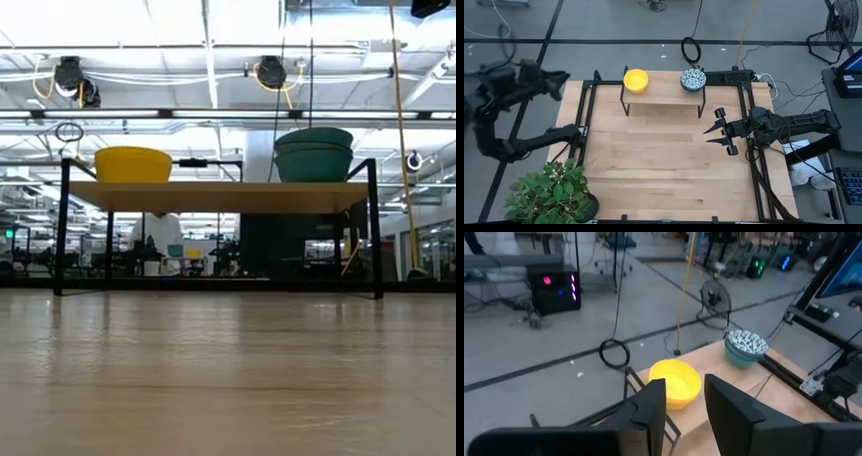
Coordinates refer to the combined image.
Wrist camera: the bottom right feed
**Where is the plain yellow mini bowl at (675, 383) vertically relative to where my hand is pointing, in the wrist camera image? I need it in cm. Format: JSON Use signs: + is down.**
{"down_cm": 19.4}

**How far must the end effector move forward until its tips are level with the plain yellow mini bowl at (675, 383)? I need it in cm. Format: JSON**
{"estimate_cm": 32.9}

